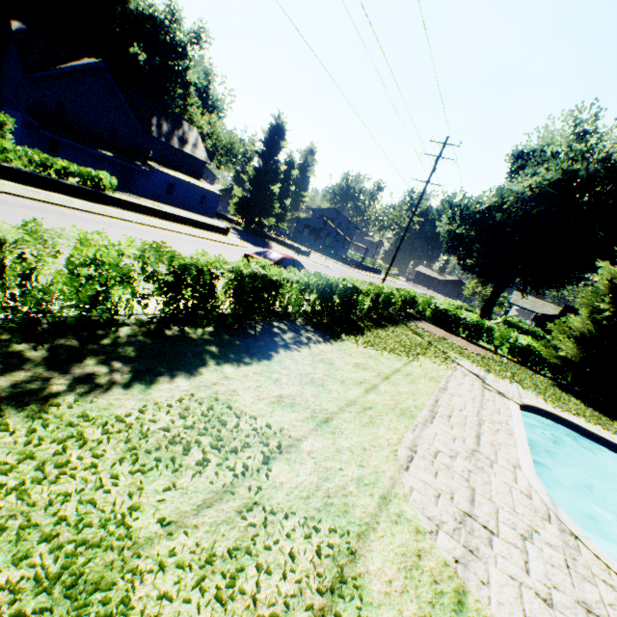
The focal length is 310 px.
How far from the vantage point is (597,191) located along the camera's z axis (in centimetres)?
3197

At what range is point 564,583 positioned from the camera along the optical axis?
4.32 meters

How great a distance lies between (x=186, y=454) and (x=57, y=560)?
1550mm

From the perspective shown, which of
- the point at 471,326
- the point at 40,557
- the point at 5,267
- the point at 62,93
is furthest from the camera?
the point at 62,93

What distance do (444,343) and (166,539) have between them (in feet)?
58.2

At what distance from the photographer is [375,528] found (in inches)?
158

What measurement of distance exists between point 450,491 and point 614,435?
13291 mm

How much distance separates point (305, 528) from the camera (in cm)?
363

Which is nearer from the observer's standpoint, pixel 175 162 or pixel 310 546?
pixel 310 546

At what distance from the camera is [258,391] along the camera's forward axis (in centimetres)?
602

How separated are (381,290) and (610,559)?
12.9 meters

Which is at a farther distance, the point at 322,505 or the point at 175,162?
the point at 175,162

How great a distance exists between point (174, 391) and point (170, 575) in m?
2.73

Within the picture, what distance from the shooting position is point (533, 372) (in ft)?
68.3

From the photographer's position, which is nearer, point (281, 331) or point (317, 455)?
point (317, 455)

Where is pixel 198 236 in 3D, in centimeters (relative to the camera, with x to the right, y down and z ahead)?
(-775, -505, 2167)

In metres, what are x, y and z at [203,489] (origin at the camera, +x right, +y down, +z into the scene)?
(-1.23, 2.13, 3.63)

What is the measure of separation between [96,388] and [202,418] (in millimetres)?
1573

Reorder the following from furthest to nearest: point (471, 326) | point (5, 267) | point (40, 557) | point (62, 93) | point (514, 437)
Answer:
point (62, 93) → point (471, 326) → point (514, 437) → point (5, 267) → point (40, 557)

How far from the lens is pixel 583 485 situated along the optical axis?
12461mm

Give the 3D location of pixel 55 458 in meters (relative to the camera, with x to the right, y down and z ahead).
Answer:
(-2.72, 1.61, 3.32)

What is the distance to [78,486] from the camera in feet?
10.3

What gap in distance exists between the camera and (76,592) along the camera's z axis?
2.33 meters
